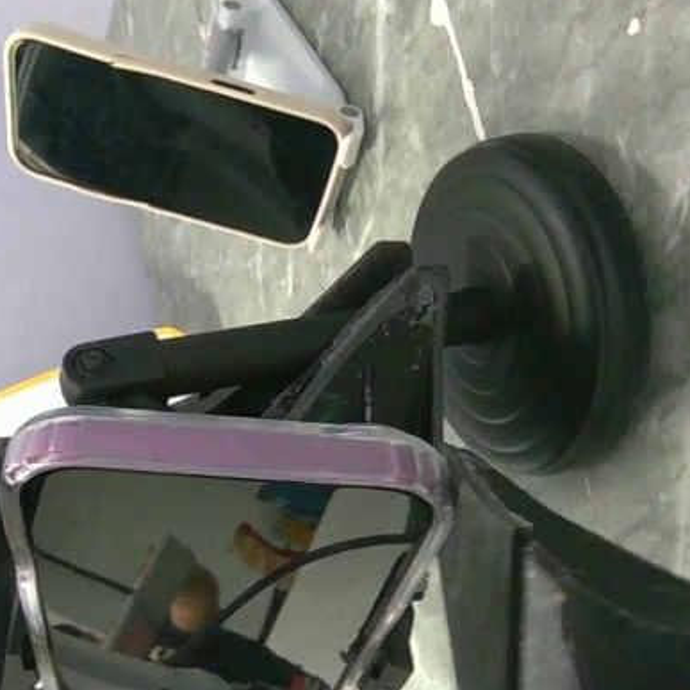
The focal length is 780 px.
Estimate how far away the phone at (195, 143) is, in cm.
34.6
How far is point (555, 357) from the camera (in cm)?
23.7
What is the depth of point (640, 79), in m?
0.209
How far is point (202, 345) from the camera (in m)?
0.223
